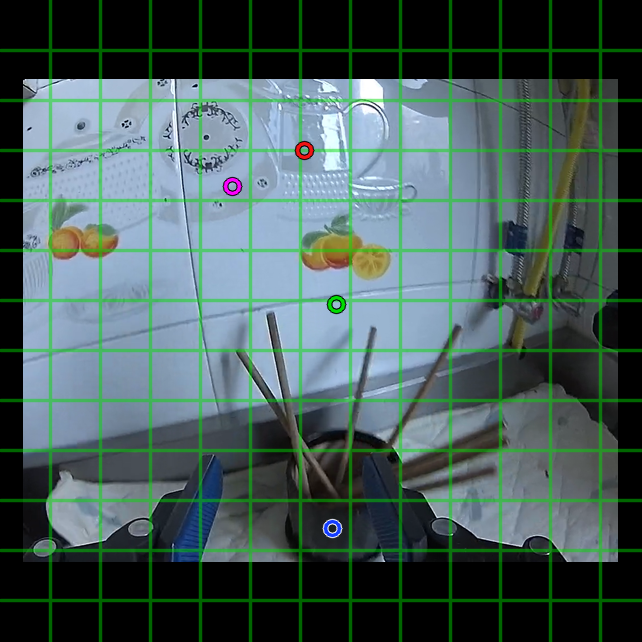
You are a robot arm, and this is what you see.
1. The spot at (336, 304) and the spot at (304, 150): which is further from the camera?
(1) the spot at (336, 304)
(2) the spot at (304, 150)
(1)
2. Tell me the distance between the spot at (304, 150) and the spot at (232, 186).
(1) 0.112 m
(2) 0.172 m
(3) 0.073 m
(3)
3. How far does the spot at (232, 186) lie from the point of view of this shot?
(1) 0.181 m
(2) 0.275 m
(2)
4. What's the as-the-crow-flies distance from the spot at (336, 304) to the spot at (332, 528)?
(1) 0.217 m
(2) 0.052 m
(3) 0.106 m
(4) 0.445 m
(1)
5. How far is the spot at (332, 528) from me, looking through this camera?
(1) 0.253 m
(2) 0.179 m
(1)
